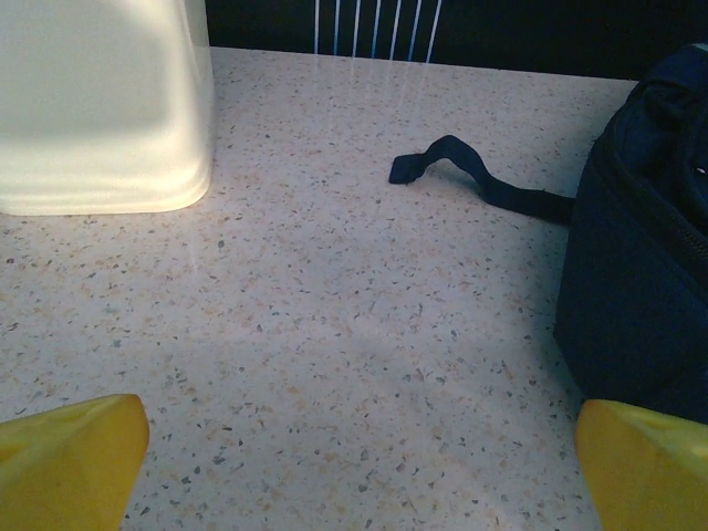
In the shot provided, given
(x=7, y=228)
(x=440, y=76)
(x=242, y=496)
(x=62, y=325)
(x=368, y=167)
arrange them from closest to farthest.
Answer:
(x=242, y=496)
(x=62, y=325)
(x=7, y=228)
(x=368, y=167)
(x=440, y=76)

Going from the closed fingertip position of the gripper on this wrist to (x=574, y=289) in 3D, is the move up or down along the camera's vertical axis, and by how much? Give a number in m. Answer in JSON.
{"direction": "up", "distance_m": 0.024}

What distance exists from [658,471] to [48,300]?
227 millimetres

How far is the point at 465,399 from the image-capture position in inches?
7.11

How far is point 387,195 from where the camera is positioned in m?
0.27

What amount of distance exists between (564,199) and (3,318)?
30.5 cm

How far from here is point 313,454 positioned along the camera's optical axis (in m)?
0.16

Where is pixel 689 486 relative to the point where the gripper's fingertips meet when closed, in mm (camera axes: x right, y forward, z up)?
(48, -30, 2)

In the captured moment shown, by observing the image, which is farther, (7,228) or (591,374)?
(7,228)

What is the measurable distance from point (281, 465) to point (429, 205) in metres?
0.17

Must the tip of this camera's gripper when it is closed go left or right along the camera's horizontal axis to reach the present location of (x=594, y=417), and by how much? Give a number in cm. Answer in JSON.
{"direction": "right", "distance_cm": 4.8}

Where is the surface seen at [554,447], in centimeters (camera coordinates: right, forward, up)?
(8.0, 17.0, -7.3)

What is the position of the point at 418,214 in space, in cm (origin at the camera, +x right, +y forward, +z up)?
(3.9, 25.7, 3.0)

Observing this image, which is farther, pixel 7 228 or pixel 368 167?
pixel 368 167

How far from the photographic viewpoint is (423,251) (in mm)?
237

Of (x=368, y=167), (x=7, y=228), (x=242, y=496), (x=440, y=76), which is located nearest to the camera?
(x=242, y=496)

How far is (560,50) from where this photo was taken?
0.42 meters

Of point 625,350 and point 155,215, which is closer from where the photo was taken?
point 625,350

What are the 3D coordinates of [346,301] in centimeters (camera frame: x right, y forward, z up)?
(-0.3, 20.9, -1.8)

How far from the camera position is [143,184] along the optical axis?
22.6 centimetres

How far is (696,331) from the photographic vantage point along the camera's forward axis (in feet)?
0.43

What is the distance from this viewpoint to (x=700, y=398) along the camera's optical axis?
130mm

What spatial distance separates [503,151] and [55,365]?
297mm

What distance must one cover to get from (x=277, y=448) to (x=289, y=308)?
0.07 m

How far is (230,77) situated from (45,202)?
18.5 cm

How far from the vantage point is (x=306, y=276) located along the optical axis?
21.8cm

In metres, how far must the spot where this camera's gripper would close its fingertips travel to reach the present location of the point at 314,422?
0.08
